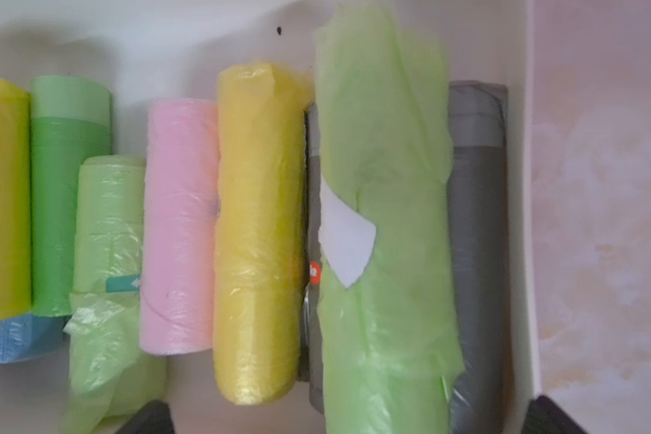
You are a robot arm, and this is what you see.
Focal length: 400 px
Q1. Would the storage box at (x=145, y=8) be close enough for the gripper if its fingertips can move just 32 cm?
(a) Yes (b) No
A1. a

Q2. Camera directions only: what left/right, up/down and forward/back move takes the light green roll at (x=391, y=343) to the storage box at (x=145, y=8)?
(a) left 13.9 cm; down 15.6 cm; forward 10.9 cm (b) right 13.9 cm; down 15.6 cm; forward 10.9 cm (c) left 13.9 cm; up 15.6 cm; forward 10.9 cm (d) right 13.9 cm; up 15.6 cm; forward 10.9 cm
A2. c

